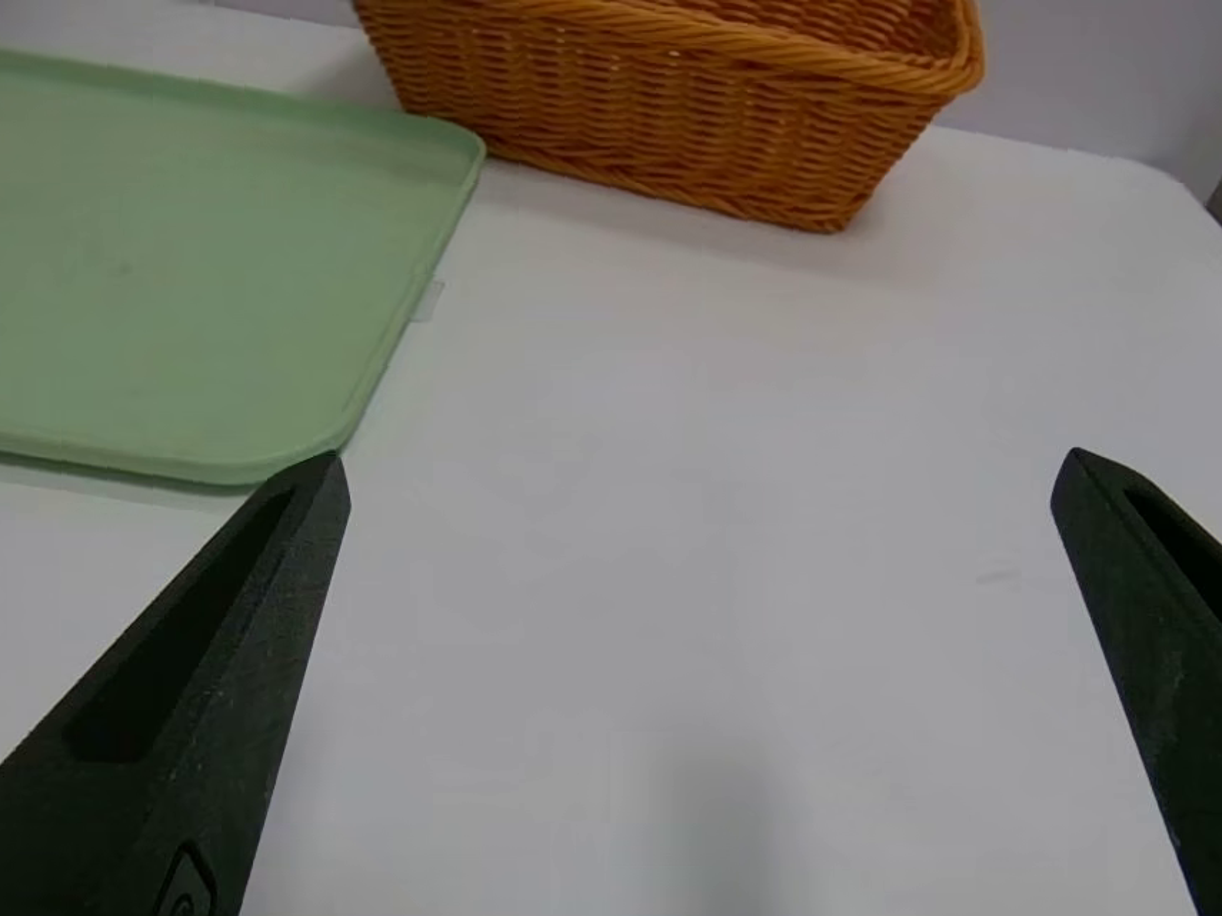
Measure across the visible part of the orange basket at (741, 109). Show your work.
True size: about 23.1 cm
Opposite edges: (428, 115), (935, 115)
Apparent size = 935 - 428 = 507 px
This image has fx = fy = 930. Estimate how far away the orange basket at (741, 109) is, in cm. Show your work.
Distance = focal length * true size / apparent size = 930 * 23.1 / 507 = 42.4 cm
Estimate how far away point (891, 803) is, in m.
0.215
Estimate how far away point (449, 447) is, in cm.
28.8
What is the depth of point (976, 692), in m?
0.244
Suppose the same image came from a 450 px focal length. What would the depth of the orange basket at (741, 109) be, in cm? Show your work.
Distance = focal length * true size / apparent size = 450 * 23.1 / 507 = 20.5 cm
